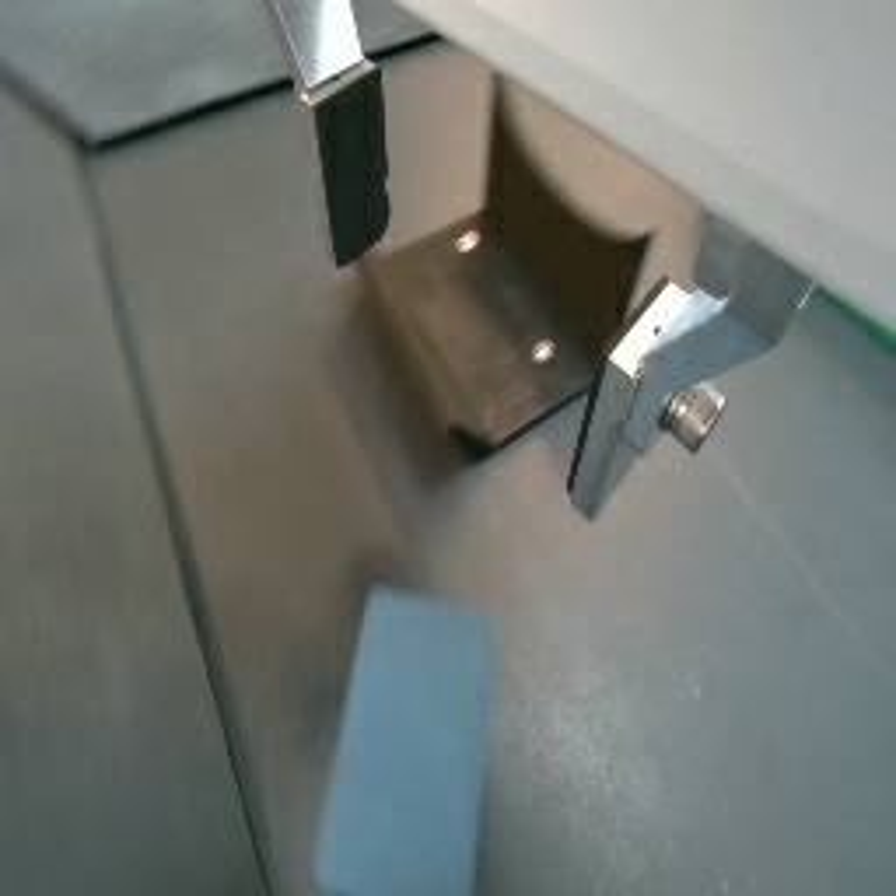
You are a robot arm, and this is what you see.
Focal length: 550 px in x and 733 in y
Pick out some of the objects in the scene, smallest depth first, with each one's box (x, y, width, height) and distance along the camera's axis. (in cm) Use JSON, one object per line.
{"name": "blue rectangular block", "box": [315, 588, 182, 308], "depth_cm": 11.9}
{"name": "dark metal bracket", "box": [360, 80, 291, 372], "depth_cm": 30.8}

